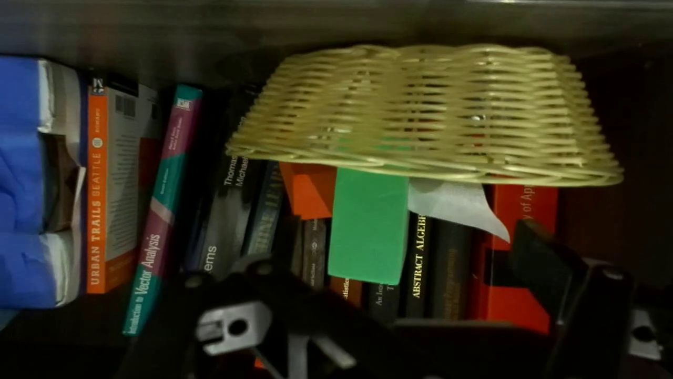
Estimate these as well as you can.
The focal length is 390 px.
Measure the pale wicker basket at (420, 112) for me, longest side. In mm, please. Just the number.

180

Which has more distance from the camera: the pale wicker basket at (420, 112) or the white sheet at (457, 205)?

white sheet

